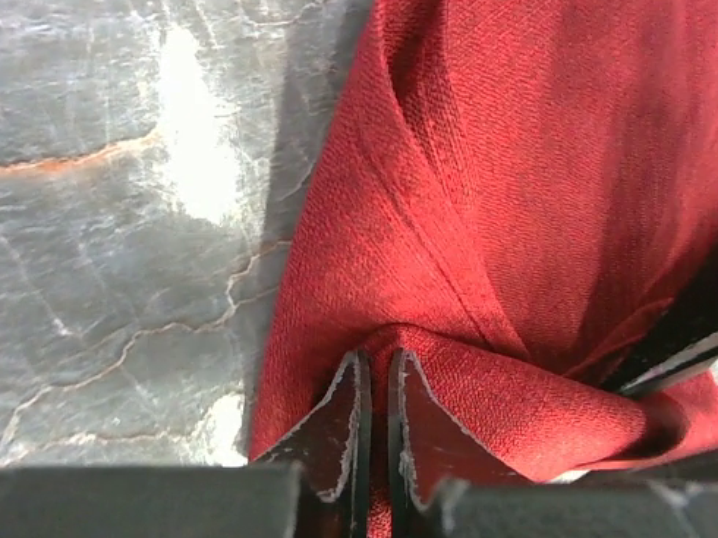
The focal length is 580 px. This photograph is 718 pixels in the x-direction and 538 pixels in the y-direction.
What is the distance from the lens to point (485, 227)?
0.160 metres

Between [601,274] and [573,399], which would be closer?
[573,399]

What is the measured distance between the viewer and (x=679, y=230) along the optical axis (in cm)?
21.8

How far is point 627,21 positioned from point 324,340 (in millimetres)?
128

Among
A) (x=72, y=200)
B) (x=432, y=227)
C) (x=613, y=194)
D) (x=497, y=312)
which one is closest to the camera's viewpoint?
(x=72, y=200)

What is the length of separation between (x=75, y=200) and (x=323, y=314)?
0.057 meters

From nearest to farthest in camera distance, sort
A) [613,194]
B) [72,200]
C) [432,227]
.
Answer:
[72,200]
[432,227]
[613,194]

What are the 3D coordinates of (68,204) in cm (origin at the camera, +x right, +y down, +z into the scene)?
(-5.1, -1.1, 10.3)

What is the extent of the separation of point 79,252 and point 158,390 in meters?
0.036

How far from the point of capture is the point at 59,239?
0.344ft

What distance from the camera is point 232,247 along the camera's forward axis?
0.124 m

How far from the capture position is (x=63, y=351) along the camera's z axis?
0.369 ft

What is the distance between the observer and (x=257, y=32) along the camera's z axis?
111mm

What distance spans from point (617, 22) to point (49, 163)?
0.152m

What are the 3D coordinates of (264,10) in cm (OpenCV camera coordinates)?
(-1.8, -4.8, 11.0)

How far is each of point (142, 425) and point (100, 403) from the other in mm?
12

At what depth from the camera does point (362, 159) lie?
0.125 m

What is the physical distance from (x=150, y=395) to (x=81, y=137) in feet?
0.183

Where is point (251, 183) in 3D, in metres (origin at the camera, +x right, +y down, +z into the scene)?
(-0.022, -0.018, 0.121)

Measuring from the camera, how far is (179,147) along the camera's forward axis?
111 millimetres

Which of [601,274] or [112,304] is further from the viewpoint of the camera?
[601,274]

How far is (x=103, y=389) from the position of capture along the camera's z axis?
120 mm

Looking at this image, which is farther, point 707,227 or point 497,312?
point 707,227
